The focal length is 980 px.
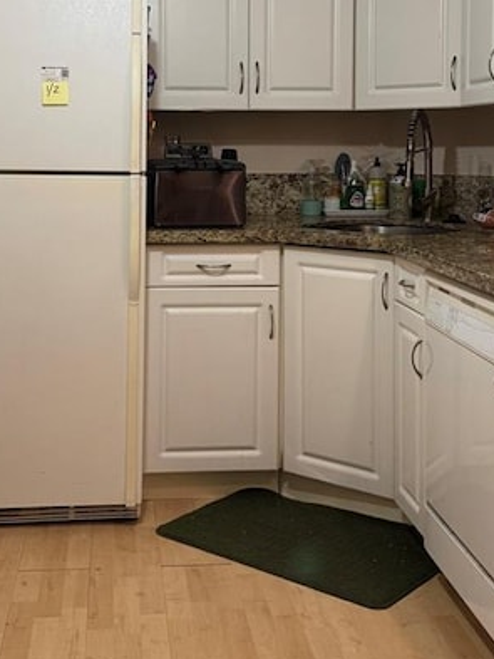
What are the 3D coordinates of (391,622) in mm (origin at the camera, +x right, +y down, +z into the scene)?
(364, 731, 2638)

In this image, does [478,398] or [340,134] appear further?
[340,134]

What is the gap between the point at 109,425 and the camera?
318 centimetres

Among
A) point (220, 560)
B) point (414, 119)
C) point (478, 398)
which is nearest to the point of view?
point (478, 398)

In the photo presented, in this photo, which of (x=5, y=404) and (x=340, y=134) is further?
(x=340, y=134)

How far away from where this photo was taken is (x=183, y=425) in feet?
11.2

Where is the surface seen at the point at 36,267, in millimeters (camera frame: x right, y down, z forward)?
(-661, -195, 3050)

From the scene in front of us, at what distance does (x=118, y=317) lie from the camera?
312cm

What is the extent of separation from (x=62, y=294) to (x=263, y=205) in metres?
1.17

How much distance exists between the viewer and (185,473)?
11.4 feet

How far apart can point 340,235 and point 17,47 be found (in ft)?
3.90

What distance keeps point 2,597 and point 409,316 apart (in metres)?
1.38

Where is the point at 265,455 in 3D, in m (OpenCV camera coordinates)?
(0.06, 0.42, 3.46)

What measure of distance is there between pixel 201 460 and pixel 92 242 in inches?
34.0

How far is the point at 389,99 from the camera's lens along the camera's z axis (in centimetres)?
347

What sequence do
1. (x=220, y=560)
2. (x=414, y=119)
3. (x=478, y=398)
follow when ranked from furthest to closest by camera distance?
(x=414, y=119) > (x=220, y=560) > (x=478, y=398)

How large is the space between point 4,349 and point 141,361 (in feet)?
1.42

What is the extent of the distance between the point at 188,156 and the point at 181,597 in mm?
1488

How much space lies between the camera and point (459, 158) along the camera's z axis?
12.5ft

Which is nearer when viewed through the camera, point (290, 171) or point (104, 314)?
point (104, 314)

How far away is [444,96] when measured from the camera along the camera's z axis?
10.9 feet

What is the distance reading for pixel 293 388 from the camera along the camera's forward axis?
340cm

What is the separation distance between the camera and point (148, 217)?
3.39 metres
